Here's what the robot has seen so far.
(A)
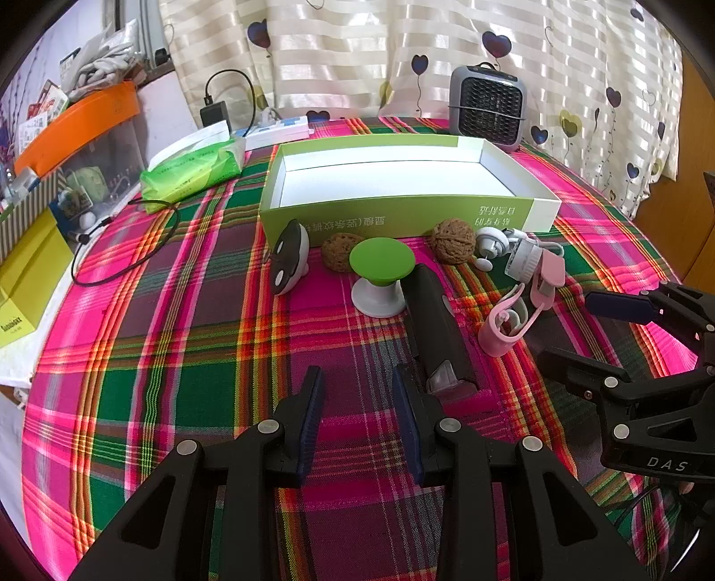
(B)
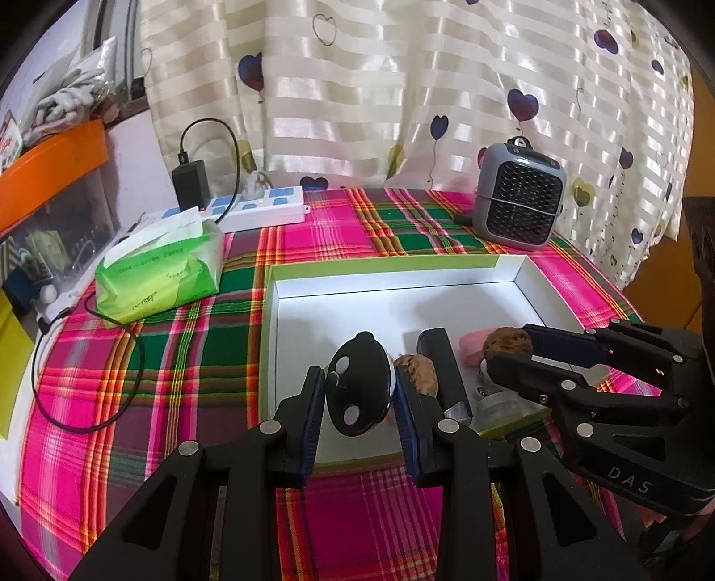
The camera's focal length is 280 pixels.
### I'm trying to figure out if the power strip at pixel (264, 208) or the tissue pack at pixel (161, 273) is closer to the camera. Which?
The tissue pack

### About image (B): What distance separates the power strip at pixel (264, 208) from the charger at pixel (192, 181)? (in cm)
10.7 cm

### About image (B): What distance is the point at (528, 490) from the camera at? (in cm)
4.7 cm

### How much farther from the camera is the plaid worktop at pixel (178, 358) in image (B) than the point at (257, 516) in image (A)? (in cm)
13.3 cm

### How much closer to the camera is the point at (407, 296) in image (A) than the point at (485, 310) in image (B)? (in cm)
9.4 cm

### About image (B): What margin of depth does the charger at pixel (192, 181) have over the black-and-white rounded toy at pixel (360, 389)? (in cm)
16.9 cm

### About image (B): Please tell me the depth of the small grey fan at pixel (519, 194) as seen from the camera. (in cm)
27.3 cm

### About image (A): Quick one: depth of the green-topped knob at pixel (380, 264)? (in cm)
13.5 cm

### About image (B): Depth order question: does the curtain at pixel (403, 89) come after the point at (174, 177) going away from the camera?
Yes

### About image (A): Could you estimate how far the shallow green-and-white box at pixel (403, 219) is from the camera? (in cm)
17.9 cm

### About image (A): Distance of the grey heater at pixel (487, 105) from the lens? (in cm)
28.7 cm

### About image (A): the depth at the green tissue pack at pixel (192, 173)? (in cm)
25.3 cm

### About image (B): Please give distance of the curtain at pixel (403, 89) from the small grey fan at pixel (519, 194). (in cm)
23.6 cm

